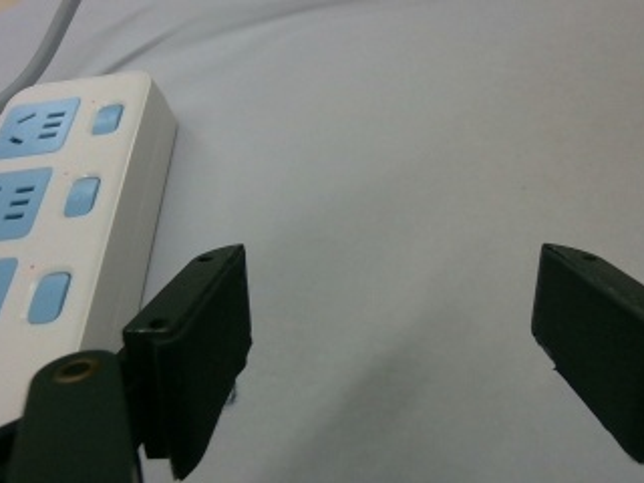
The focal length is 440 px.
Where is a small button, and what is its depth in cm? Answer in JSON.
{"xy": [51, 292], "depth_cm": 14.5}
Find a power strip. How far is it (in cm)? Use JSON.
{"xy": [43, 246], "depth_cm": 15.5}
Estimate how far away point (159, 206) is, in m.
0.194
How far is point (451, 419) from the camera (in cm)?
13.9
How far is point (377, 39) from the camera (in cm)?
24.5
